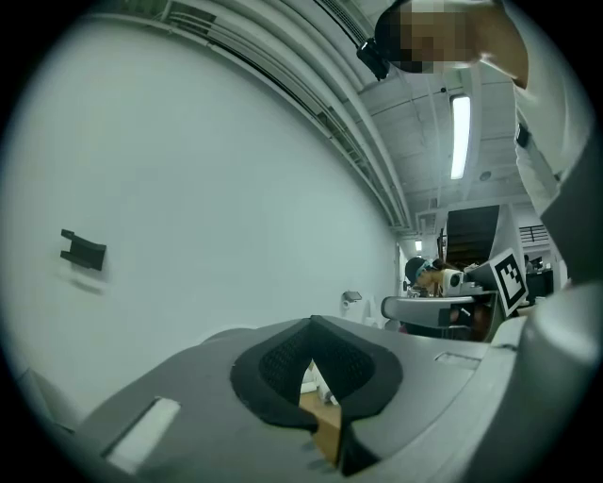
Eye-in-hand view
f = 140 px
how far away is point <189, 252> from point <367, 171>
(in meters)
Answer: Roughly 2.05 m.
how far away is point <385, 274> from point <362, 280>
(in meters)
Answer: Roughly 1.18 m.
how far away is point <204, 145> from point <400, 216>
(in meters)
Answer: Roughly 3.07 m.
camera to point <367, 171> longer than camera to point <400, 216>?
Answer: No.
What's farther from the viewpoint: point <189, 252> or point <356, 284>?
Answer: Point <356, 284>.
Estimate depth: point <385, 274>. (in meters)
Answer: Roughly 2.43 m.
